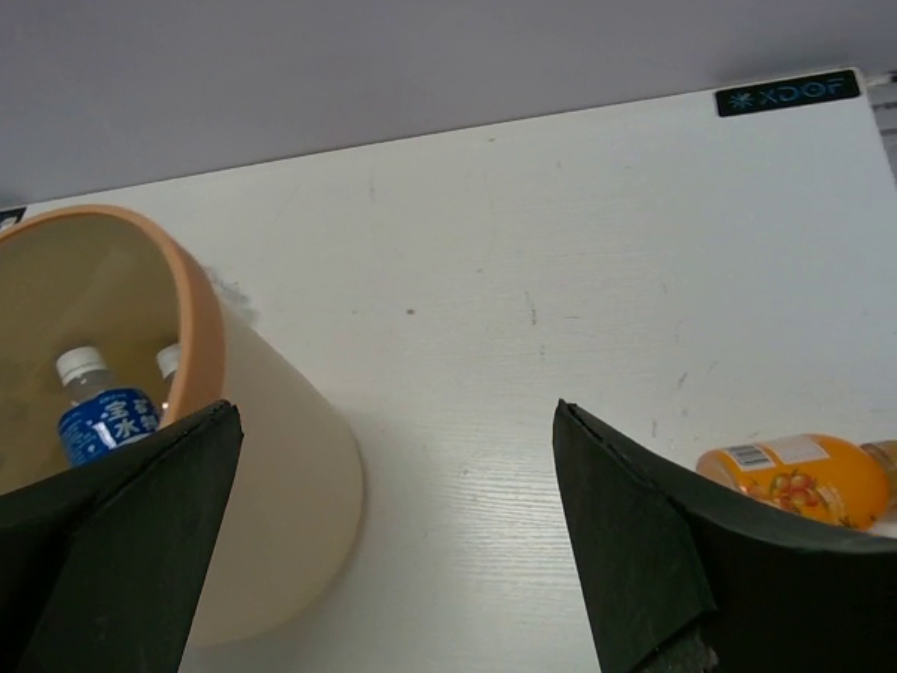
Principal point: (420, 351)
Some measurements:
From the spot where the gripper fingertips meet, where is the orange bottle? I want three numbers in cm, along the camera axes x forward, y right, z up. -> (16.9, 23.2, -5.5)
